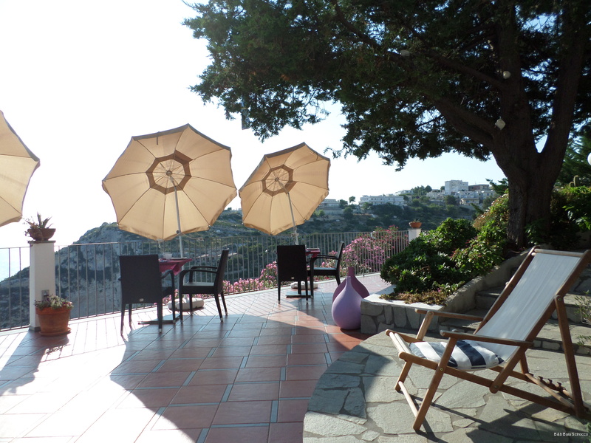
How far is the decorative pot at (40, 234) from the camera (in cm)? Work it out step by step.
Opposite edges: (25, 233), (54, 234)
Physical size ≈ 34.9 cm
Size in pixels = sqrt((54 - 25)^2 + (234 - 233)^2) = 29 px
Focal length ≈ 430 px
Distance = focal length * physical size / size in pixels = 430 * 34.9 / 29 = 517.5 cm
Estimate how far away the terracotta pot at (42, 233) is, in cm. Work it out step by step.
Opposite edges: (26, 233), (54, 233)
Physical size ≈ 34.8 cm
Size in pixels = 54 - 26 = 28 px
Distance = focal length * physical size / size in pixels = 430 * 34.8 / 28 = 534.4 cm
